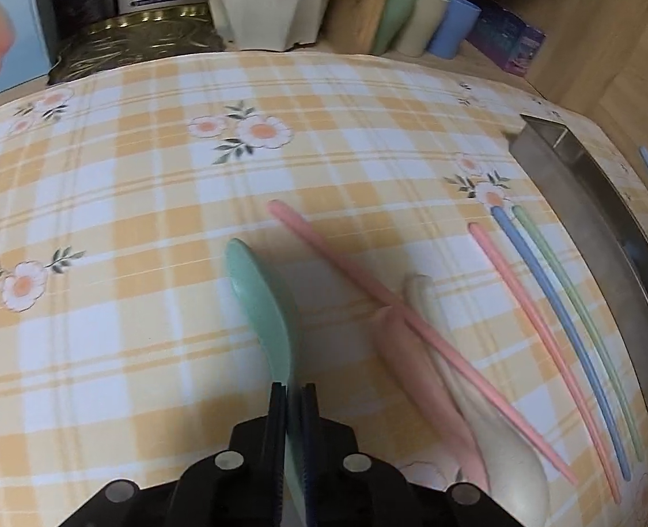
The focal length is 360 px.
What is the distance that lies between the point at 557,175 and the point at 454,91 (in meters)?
0.153

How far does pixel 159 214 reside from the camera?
0.570 feet

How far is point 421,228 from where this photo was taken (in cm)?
20.7

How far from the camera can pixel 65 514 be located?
87 millimetres

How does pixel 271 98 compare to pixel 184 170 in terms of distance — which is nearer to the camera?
pixel 184 170

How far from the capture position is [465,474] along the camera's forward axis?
0.135 m

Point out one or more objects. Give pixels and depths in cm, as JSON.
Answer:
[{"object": "pink spoon", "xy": [415, 374], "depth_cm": 15.6}, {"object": "green spoon", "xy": [262, 299], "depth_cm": 14.0}, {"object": "pink chopstick", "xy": [352, 276], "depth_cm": 17.8}, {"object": "cream spoon", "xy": [496, 426], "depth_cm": 15.0}]

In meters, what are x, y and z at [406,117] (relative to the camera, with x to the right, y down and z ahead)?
(0.071, -0.123, 0.277)

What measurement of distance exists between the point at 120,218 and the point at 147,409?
0.103m

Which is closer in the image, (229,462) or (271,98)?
(229,462)

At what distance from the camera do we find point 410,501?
0.061 m

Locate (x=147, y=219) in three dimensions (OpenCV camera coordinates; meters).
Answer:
(-0.093, -0.025, 0.170)

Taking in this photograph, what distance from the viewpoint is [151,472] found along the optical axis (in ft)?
0.357

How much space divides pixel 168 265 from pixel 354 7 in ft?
1.122

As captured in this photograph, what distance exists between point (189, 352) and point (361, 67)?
30.7 centimetres

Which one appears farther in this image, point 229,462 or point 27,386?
point 27,386

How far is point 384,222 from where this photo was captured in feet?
0.665

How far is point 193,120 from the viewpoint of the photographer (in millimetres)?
222
